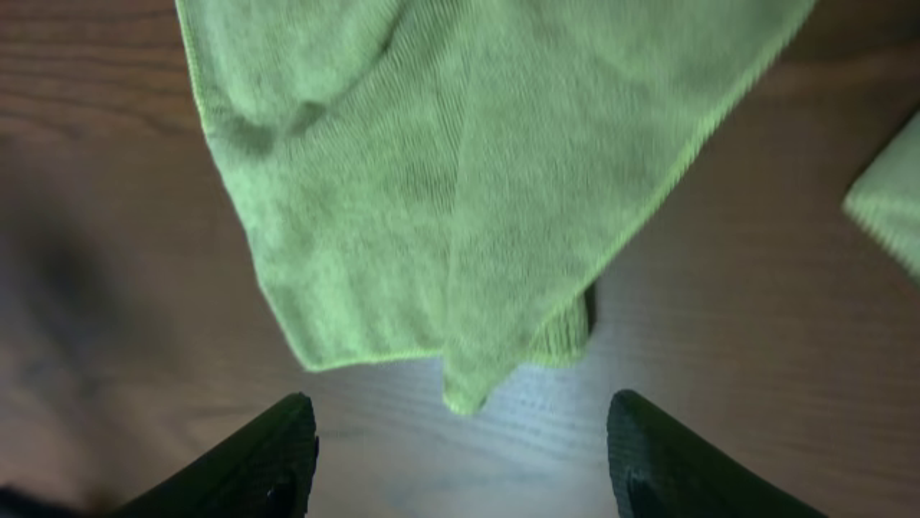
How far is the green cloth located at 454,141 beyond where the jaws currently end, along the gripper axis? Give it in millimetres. 129
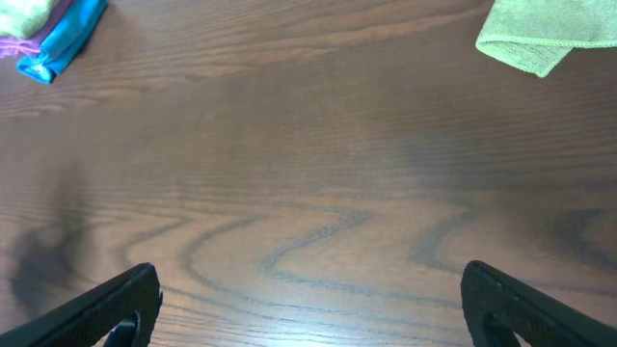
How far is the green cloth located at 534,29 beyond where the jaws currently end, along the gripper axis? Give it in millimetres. 217
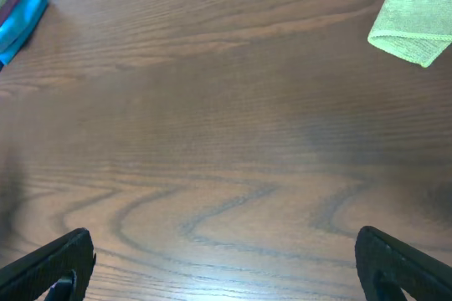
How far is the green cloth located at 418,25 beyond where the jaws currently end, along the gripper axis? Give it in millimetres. 217
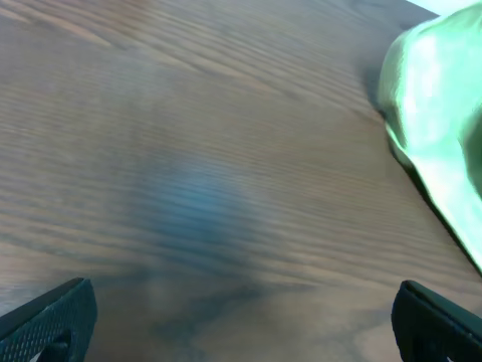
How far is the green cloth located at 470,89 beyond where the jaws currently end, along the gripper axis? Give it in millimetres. 280
